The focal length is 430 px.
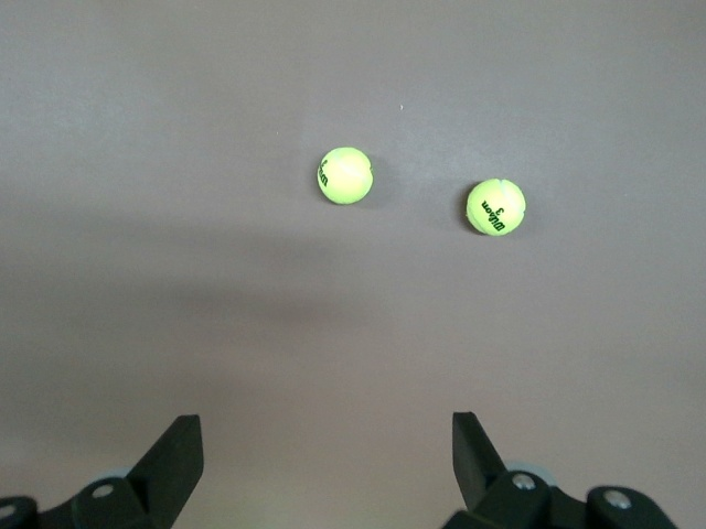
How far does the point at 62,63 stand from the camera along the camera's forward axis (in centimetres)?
52.9

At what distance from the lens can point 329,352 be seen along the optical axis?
0.586 m

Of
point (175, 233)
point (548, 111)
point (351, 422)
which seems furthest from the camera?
point (351, 422)

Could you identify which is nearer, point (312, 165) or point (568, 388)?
point (312, 165)

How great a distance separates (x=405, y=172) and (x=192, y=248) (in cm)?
29.7

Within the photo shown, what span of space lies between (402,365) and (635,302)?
0.322 m

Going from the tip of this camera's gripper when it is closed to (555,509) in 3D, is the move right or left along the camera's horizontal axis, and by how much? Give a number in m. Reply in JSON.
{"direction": "right", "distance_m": 0.057}

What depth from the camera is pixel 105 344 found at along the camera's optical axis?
0.592 m

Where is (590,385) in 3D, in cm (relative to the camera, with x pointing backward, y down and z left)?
(-58.4, 16.4, -32.4)

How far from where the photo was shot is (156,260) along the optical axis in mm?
570

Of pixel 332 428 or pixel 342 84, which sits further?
pixel 332 428

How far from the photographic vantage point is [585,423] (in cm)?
59.4

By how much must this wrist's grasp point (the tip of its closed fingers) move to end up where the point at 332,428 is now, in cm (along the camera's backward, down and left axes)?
(-44.1, 17.1, 2.2)

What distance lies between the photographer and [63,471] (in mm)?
627

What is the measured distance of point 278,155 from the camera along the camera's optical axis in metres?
0.543

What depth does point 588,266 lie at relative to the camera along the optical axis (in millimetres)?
557

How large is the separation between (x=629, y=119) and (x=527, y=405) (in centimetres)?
39.5

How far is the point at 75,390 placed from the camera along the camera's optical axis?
605 mm

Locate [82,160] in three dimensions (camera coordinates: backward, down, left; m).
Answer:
(-0.549, -0.138, 0.355)

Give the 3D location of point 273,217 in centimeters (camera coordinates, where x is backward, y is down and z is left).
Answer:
(-55.7, -6.3, 10.8)

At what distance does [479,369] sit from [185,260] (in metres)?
0.424

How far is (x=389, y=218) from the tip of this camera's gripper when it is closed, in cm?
41.2

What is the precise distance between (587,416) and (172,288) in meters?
0.600

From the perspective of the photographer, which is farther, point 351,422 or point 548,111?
point 351,422

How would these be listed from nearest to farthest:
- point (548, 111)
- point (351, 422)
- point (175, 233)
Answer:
point (548, 111)
point (175, 233)
point (351, 422)

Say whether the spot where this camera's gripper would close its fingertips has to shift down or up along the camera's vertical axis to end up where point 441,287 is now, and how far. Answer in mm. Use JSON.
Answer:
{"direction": "up", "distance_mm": 32}

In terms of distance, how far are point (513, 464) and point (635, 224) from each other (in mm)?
370
